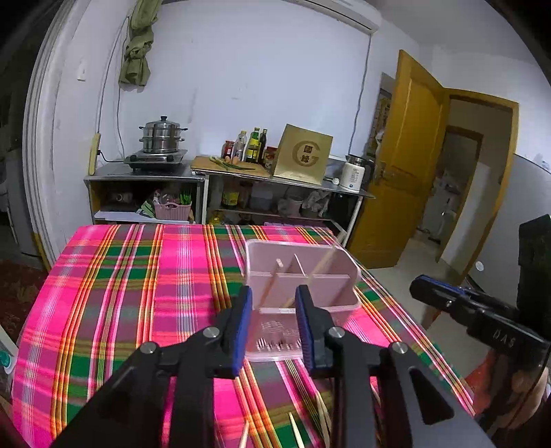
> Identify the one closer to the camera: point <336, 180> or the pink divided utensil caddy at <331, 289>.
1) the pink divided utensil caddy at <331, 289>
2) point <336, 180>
1) the pink divided utensil caddy at <331, 289>
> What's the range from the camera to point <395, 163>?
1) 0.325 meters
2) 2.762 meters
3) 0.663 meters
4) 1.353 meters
4) 1.353 meters
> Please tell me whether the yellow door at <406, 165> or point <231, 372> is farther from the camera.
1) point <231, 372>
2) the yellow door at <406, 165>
2) the yellow door at <406, 165>
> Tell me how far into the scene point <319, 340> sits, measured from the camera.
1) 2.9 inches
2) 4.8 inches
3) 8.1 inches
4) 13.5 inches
1) 2.9 inches
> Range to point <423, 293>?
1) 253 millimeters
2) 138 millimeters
2) 138 millimeters
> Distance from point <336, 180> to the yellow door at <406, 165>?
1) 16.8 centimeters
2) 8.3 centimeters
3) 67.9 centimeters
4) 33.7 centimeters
3) 67.9 centimeters
